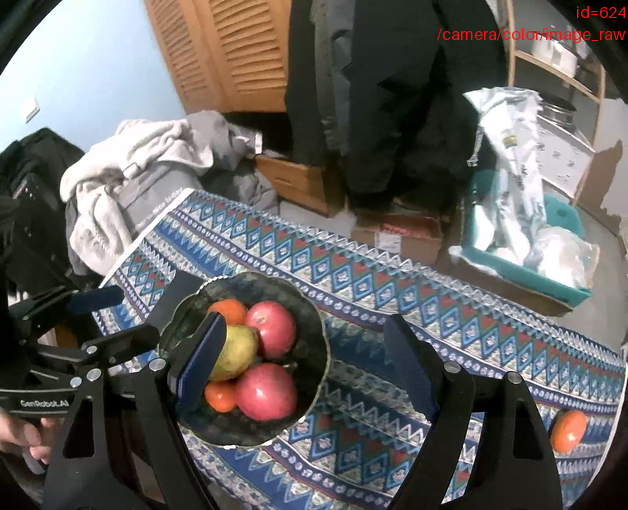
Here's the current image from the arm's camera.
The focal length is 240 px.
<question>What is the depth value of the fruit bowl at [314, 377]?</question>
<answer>24.5 cm</answer>
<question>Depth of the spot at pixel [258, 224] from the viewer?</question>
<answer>44.5 cm</answer>
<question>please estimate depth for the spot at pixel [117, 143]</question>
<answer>45.1 cm</answer>
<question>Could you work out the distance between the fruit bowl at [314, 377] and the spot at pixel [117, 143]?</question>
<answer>69.5 cm</answer>
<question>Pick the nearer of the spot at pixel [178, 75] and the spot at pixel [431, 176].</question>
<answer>the spot at pixel [431, 176]</answer>
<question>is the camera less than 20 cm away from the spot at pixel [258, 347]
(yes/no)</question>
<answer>no</answer>
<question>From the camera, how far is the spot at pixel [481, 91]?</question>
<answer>24.9 cm</answer>
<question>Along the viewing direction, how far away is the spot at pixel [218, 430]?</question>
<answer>24.2 cm</answer>
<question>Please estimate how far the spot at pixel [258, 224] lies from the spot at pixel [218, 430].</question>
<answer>35.3 cm</answer>
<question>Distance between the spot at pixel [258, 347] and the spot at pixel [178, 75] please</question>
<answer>115.3 cm</answer>
